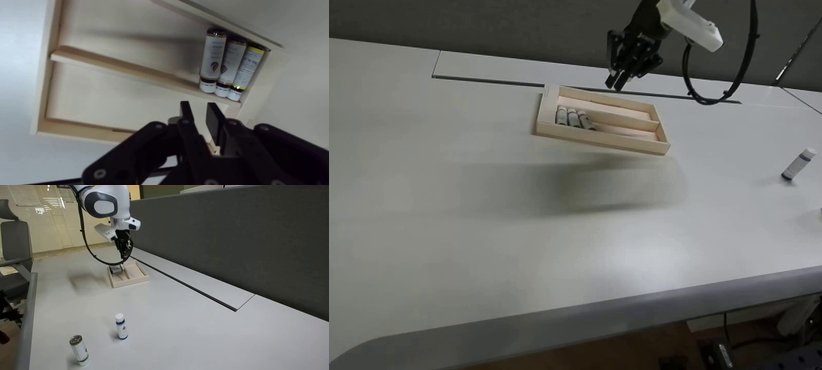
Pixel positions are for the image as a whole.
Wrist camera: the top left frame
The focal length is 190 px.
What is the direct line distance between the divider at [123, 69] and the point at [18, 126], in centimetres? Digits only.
13.8
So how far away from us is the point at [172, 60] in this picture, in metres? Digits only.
0.235
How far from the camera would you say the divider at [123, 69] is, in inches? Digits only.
8.7
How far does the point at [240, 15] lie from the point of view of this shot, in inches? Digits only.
9.3
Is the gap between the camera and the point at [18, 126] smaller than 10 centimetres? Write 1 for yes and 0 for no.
0
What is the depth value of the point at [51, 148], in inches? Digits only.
9.5
